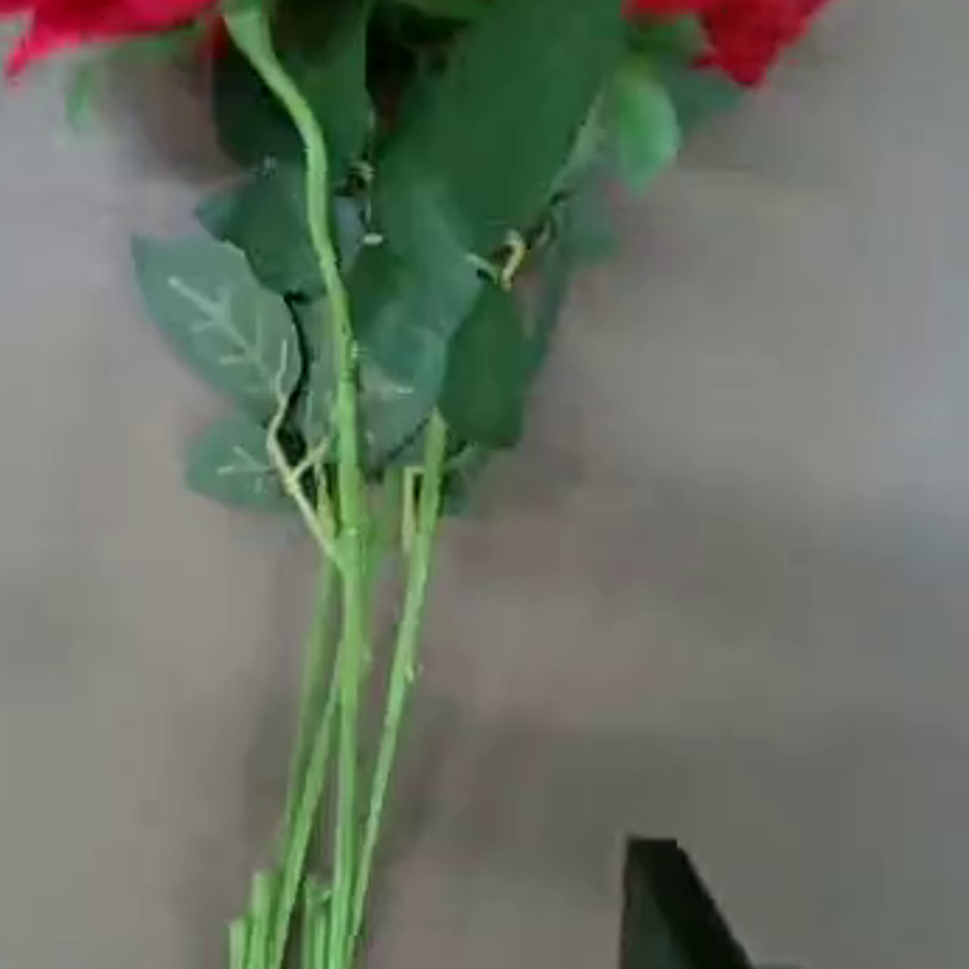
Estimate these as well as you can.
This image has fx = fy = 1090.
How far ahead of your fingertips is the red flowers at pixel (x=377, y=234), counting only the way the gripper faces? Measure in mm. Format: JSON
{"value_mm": 106}
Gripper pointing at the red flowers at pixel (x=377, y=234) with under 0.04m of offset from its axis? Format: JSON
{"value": false}
